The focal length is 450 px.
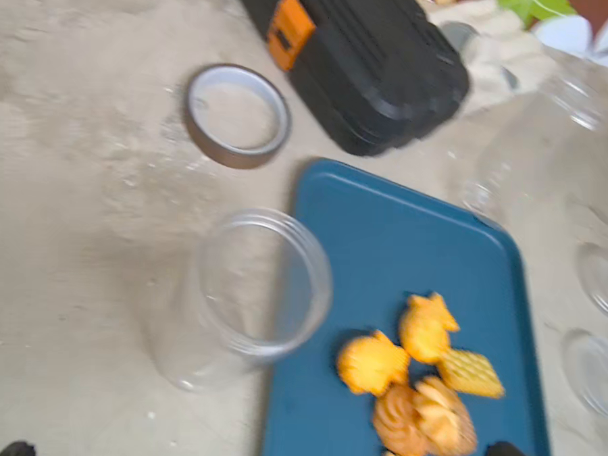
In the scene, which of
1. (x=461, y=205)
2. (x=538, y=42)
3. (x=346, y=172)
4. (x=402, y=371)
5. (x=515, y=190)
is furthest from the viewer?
(x=538, y=42)

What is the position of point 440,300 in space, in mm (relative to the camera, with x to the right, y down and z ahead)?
(106, 53, 377)

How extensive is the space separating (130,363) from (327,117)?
0.251m

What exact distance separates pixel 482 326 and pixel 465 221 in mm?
91

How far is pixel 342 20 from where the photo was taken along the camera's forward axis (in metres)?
0.385

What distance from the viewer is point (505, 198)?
483mm

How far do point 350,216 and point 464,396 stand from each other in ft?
0.504

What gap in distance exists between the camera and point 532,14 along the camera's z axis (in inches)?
25.40

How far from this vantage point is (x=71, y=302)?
10.59 inches

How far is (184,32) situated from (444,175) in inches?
10.96

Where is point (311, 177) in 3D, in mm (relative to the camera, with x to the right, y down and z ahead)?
(4, -40, 384)

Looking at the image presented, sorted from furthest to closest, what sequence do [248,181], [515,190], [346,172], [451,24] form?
[451,24] → [515,190] → [346,172] → [248,181]

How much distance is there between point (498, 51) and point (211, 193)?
42.5 cm

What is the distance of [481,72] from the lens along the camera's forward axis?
53.4 cm

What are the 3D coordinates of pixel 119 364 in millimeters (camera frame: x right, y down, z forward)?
(-113, 77, 268)

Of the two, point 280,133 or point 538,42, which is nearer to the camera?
point 280,133

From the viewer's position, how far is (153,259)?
0.302 metres

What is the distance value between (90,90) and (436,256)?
12.31 inches

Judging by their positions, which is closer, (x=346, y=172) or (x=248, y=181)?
(x=248, y=181)

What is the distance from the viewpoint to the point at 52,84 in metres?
0.323

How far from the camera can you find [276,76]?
42.3 centimetres

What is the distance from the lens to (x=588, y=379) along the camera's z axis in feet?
1.388
